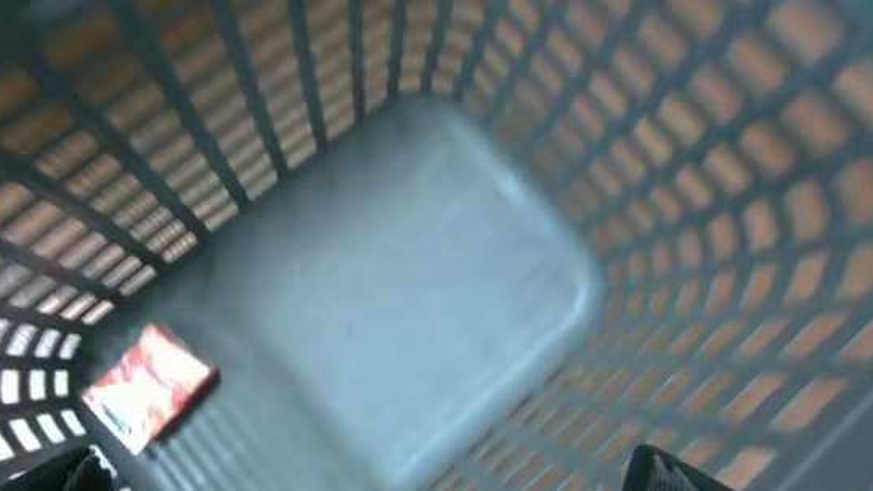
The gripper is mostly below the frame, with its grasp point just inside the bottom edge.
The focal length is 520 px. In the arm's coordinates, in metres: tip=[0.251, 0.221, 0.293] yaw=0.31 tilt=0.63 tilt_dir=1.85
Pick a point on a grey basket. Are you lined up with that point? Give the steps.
Grey basket: at (381, 289)
Going straight down, the gripper lands at: (355, 405)
Offset right in the picture ≈ 0.018 m
Offset up in the picture ≈ 0.083 m
Picture right, in the arm's axes = (cos(yaw), sin(yaw)) = (cos(0.31), sin(0.31)) = (0.952, 0.305)
Picture up, in the arm's axes = (-sin(yaw), cos(yaw)) = (-0.305, 0.952)
Move = offset right · picture right + offset up · picture up = 0.018 · (0.952, 0.305) + 0.083 · (-0.305, 0.952) = (-0.008, 0.085) m
New position = tip + move = (0.251, 0.221) + (-0.008, 0.085) = (0.243, 0.306) m
Distance to move = √((-0.008)² + 0.085²) = 0.085 m
Lined up (within 0.02 m)? 0.085 ≥ 0.02, so no
